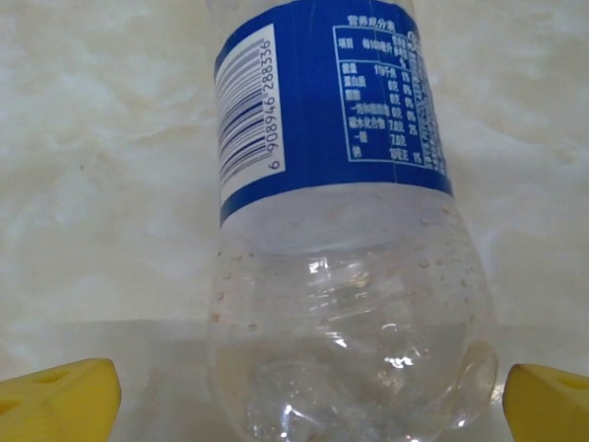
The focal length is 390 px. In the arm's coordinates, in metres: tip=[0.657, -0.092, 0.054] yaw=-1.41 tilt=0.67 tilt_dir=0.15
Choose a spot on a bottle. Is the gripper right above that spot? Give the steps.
Bottle: at (305, 104)
Where the gripper would land: (310, 368)
Error right in the image ≈ -0.002 m
Error up in the image ≈ 0.056 m
Image right, in the arm's axes = (cos(yaw), sin(yaw)) = (cos(-1.41), sin(-1.41)) = (0.160, -0.987)
Image up, in the arm's axes = (-sin(yaw), cos(yaw)) = (0.987, 0.160)
Move = error right × image right + error up × image up = -0.002 × (0.160, -0.987) + 0.056 × (0.987, 0.160) = (0.055, 0.011) m
Target = tip + move = (0.657, -0.092) + (0.055, 0.011) = (0.712, -0.081) m
Distance to move = √(0.055² + 0.011²) = 0.056 m
Lined up (within 0.02 m)? 0.056 ≥ 0.02, so no
